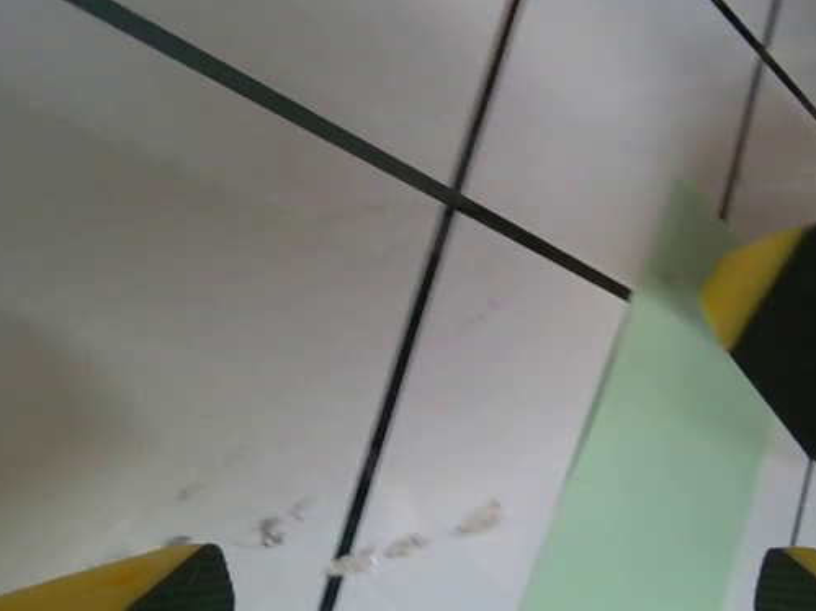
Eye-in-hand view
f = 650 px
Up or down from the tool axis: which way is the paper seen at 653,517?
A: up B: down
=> B: down
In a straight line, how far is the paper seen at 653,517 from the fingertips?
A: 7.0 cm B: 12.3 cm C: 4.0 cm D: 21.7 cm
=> B: 12.3 cm
